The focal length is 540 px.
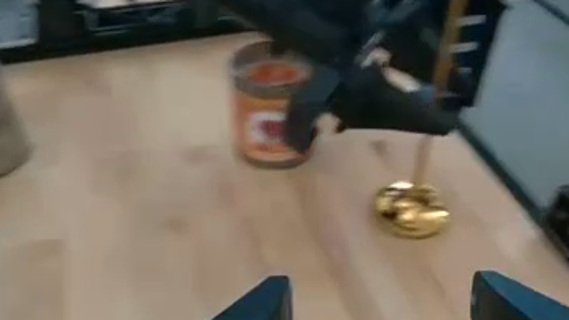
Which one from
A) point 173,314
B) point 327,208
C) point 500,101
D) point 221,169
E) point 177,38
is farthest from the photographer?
point 500,101

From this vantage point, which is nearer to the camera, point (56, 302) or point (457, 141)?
point (56, 302)

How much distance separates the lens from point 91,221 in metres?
0.45

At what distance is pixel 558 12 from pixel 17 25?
115.52 inches

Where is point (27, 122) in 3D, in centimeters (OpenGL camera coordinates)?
(-25.4, 3.6, -55.4)

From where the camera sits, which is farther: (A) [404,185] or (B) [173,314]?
(A) [404,185]

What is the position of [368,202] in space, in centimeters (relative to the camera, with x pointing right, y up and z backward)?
(7.5, -3.8, -46.7)

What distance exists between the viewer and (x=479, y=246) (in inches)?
16.71

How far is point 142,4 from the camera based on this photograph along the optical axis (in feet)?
2.27

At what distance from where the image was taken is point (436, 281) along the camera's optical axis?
398 millimetres

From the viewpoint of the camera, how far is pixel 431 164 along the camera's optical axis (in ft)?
1.66

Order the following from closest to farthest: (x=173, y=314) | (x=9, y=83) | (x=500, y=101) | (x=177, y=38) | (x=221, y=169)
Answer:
(x=173, y=314), (x=221, y=169), (x=9, y=83), (x=177, y=38), (x=500, y=101)

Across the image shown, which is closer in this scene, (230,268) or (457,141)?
(230,268)

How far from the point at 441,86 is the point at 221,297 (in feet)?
0.74

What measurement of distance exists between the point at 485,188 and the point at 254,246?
0.22 meters

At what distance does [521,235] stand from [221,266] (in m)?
0.25

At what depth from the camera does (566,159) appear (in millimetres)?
1937

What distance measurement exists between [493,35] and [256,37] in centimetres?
38.8

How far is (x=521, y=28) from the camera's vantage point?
2741mm

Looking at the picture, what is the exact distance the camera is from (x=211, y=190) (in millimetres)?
479

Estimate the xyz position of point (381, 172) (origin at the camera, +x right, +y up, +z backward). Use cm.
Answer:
(9.2, -1.2, -49.6)

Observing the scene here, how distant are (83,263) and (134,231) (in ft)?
0.15

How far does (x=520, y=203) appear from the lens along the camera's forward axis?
1.538 feet
